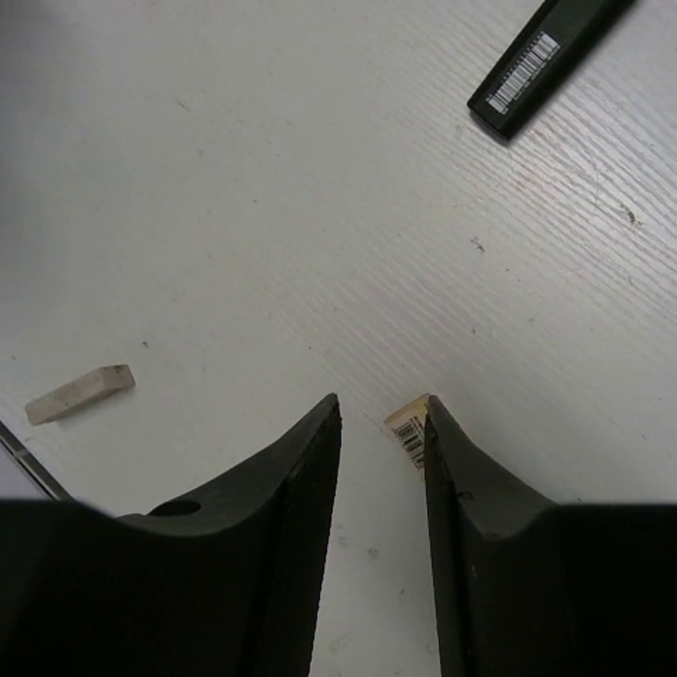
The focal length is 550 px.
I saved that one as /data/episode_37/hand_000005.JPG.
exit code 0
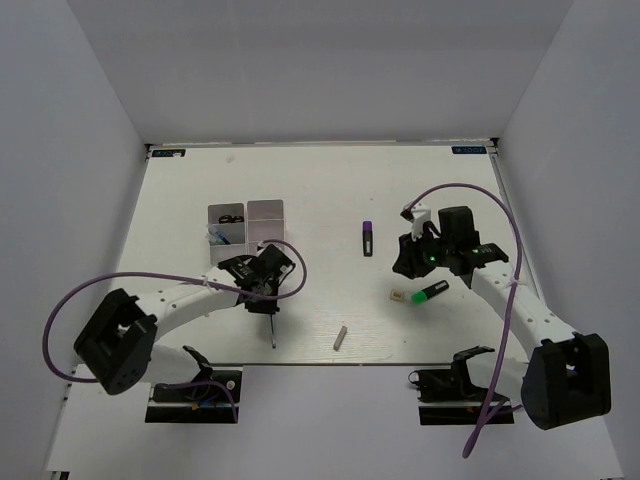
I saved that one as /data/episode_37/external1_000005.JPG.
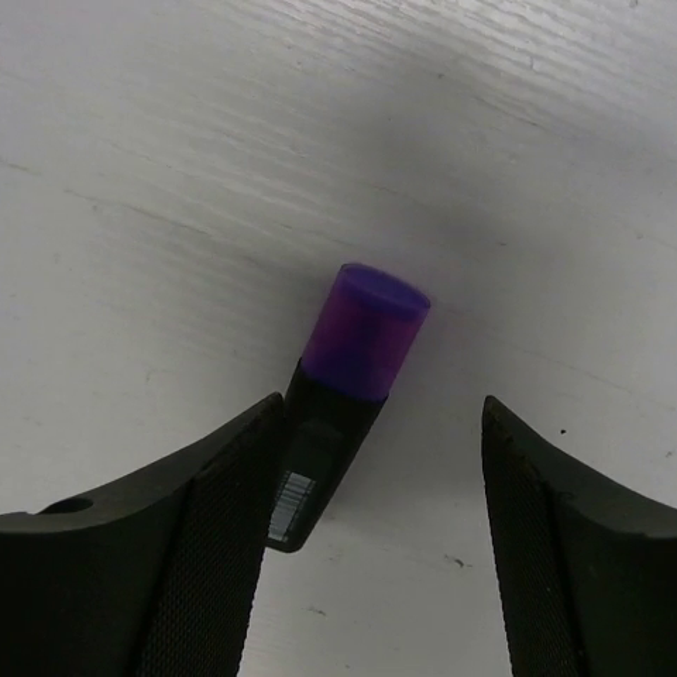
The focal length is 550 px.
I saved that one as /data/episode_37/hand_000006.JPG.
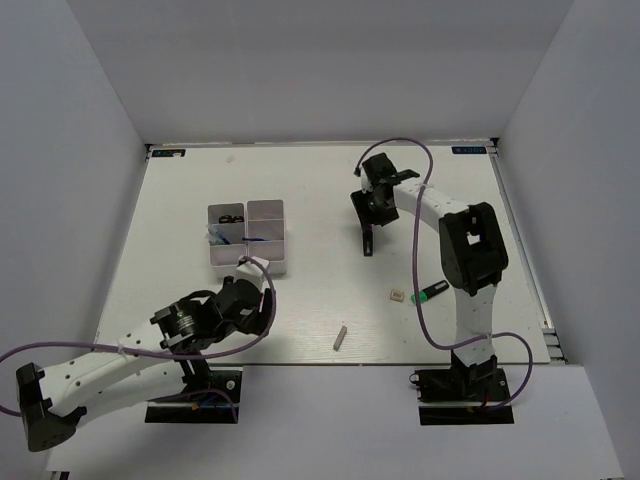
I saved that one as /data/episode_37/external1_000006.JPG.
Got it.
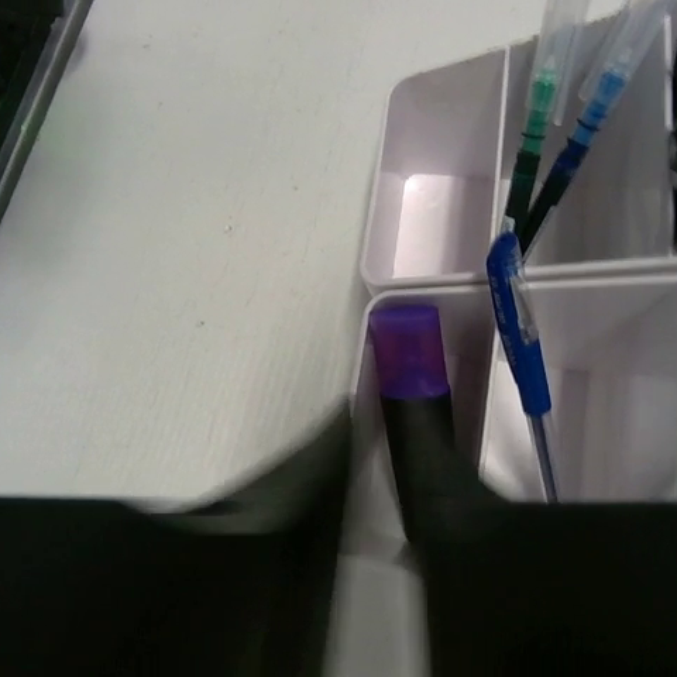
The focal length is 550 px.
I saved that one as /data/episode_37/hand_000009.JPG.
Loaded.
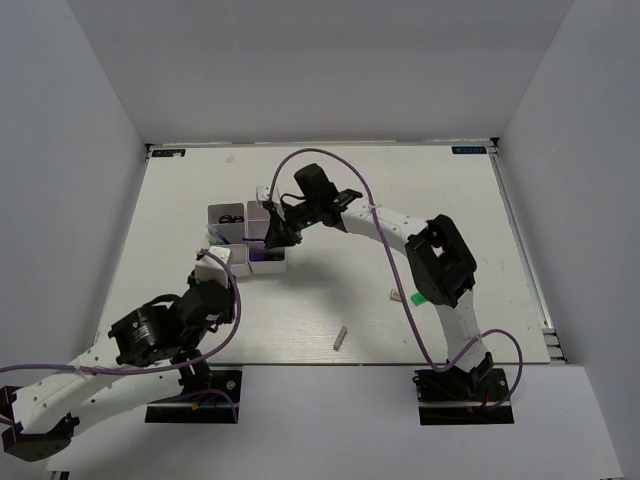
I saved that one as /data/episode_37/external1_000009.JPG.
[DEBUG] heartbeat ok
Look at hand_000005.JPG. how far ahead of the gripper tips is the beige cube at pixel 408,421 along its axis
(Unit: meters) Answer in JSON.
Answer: {"answer_m": 0.044}
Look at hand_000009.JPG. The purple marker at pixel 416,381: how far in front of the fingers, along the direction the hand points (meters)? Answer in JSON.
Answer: {"answer_m": 0.031}
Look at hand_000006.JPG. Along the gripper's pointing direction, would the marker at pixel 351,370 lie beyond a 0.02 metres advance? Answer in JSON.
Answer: {"answer": false}
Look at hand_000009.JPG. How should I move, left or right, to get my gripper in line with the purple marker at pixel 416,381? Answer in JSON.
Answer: {"answer": "right"}
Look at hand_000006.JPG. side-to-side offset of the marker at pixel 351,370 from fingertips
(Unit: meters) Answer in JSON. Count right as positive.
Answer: {"right_m": -0.008}
